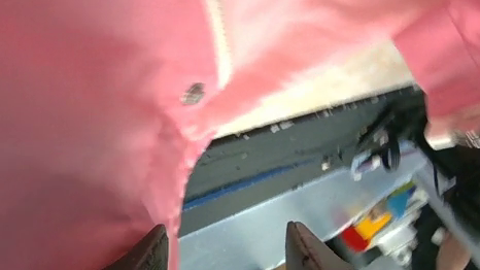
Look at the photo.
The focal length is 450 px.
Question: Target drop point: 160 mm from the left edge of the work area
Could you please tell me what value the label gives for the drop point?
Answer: The label gives a value of 160 mm.

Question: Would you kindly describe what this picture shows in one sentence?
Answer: A close-up, tilted view shows pinkish-red fabric with a round metal snap filling much of the frame, with two dark gripper fingers at the bottom edge and blurry colorful items in the lower right.

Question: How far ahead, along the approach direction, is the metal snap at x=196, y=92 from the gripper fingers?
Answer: 5.2 centimetres

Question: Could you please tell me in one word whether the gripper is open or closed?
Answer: Open

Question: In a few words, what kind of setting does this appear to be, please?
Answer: A cluttered indoor space

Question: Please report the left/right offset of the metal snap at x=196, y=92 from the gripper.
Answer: 1.3 centimetres left

